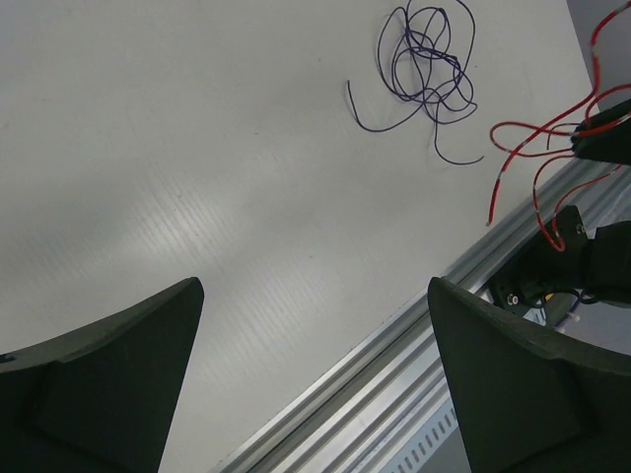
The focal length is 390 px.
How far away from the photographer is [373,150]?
15.52 inches

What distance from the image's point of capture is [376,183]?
1.299 feet

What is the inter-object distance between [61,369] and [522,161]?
1.803ft

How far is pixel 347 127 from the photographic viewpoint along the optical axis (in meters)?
0.380

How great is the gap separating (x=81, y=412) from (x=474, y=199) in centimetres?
46.1

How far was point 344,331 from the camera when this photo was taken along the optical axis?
38.2 cm

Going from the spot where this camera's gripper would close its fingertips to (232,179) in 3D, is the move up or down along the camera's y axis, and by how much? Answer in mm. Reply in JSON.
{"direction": "up", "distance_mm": 71}

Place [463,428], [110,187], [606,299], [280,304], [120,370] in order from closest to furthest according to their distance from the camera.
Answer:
[120,370] < [463,428] < [110,187] < [280,304] < [606,299]

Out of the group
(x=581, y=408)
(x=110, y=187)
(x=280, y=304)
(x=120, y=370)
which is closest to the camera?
(x=581, y=408)

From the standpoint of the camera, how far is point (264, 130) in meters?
0.342

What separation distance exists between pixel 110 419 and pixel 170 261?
0.766 ft

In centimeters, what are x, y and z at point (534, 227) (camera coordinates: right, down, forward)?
(28.8, -2.1, 50.9)

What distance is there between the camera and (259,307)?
1.120ft

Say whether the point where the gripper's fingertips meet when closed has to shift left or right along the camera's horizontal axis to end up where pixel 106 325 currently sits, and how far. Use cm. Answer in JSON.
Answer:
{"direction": "left", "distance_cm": 5.1}

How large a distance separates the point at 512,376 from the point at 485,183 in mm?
428

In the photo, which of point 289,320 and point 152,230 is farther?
point 289,320

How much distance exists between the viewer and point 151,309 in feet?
0.356

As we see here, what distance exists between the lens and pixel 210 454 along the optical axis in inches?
12.72

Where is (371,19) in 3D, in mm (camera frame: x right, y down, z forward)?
(55, -228, 392)

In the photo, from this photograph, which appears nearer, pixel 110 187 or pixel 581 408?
pixel 581 408

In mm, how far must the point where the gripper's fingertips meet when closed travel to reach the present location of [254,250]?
197

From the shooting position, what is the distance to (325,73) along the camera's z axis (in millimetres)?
369

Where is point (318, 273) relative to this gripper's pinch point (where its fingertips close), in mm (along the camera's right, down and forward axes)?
(3, 12, 218)

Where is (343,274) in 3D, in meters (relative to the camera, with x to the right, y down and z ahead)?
(0.025, 0.031, 0.380)

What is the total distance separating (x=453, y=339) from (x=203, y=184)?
25.1 cm

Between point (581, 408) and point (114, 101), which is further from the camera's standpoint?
point (114, 101)

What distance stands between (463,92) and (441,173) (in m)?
0.106
